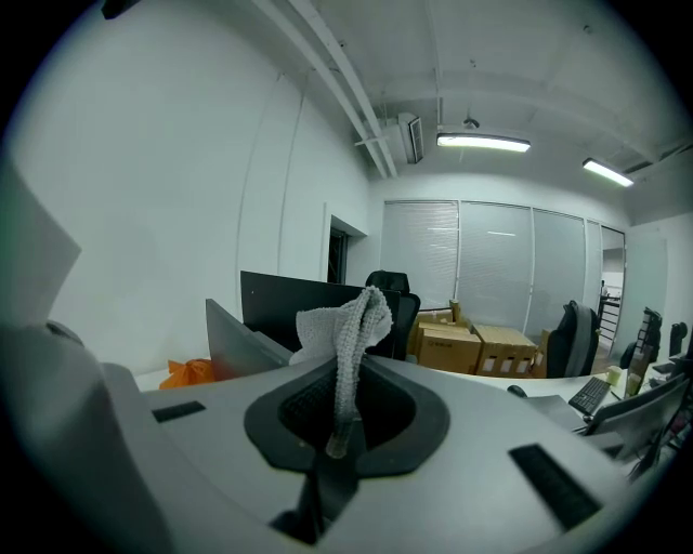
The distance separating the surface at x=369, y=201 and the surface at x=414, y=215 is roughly 0.78 m.
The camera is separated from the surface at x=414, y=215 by 2.37 m.
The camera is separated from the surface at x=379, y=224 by 2.57 m.
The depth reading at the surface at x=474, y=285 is 2.03 m.
